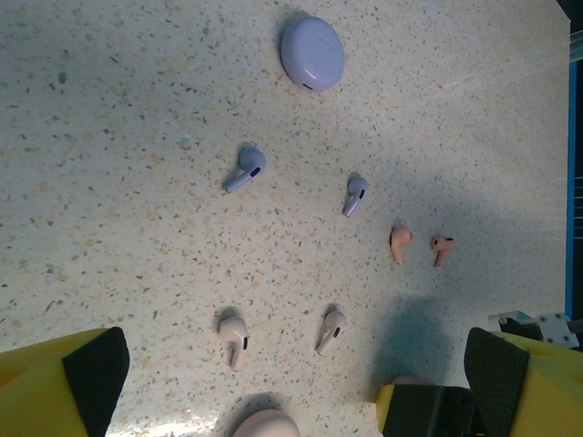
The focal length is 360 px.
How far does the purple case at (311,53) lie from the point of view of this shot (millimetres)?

That's 233 millimetres.

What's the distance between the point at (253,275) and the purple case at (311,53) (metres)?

They're about 0.150 metres apart.

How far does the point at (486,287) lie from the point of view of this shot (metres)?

Roughly 0.410 metres.

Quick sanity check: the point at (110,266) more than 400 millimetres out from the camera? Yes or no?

No

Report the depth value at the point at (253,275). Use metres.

About 0.225 metres.

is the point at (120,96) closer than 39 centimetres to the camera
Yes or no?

Yes

